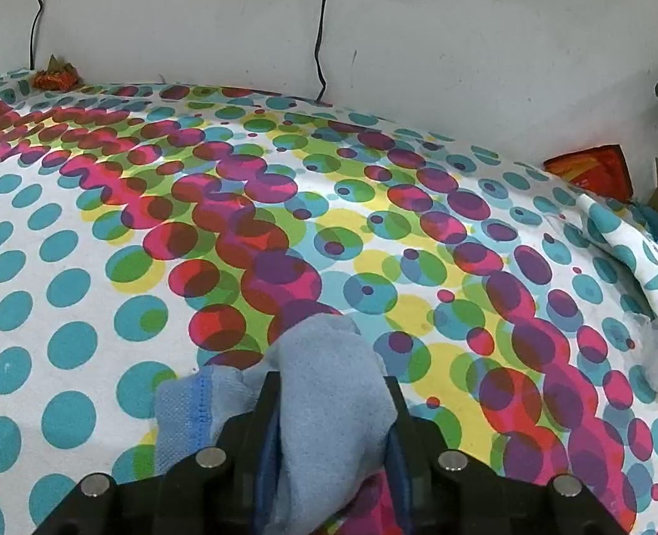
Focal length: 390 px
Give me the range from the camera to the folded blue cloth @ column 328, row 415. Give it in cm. 8.8 centimeters.
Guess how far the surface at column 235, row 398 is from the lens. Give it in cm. 10.7 centimeters.
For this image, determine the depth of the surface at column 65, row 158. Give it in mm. 228 millimeters.
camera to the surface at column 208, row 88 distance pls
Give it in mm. 316 millimeters.
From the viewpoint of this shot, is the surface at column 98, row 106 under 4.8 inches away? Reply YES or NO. NO.
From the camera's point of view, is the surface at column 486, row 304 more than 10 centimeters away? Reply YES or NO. YES.
